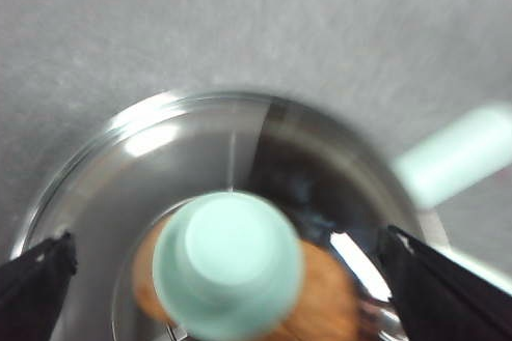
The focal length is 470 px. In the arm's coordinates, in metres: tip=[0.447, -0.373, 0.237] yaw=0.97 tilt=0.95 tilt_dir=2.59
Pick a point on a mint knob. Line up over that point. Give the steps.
Mint knob: pixel (228, 265)
Where the gripper would land: (234, 259)
Offset right in the image ≈ -0.002 m
Offset up in the image ≈ -0.002 m
Image right, in the arm's axes = (cos(yaw), sin(yaw)) = (cos(0.97), sin(0.97)) = (0.565, 0.825)
Image up, in the arm's axes = (-sin(yaw), cos(yaw)) = (-0.825, 0.565)
Move = offset right × image right + offset up × image up = -0.002 × (0.565, 0.825) + (-0.002) × (-0.825, 0.565) = (0.001, -0.003) m
New position = tip + move = (0.447, -0.373) + (0.001, -0.003) = (0.448, -0.376) m
Length of the move = √(0.001² + (-0.003)²) = 0.003 m
Already lined up (within 0.02 m)? 0.003 < 0.02, so yes
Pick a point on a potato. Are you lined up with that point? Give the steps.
Potato: pixel (303, 317)
Where the gripper would land: (234, 259)
Offset right in the image ≈ 0.022 m
Offset up in the image ≈ -0.006 m
Image right, in the arm's axes = (cos(yaw), sin(yaw)) = (cos(0.97), sin(0.97)) = (0.565, 0.825)
Image up, in the arm's axes = (-sin(yaw), cos(yaw)) = (-0.825, 0.565)
Move = offset right × image right + offset up × image up = 0.022 × (0.565, 0.825) + (-0.006) × (-0.825, 0.565) = (0.017, 0.015) m
New position = tip + move = (0.447, -0.373) + (0.017, 0.015) = (0.464, -0.358) m
Length of the move = √(0.017² + 0.015²) = 0.023 m
Lined up (within 0.02 m)? 0.023 ≥ 0.02, so no
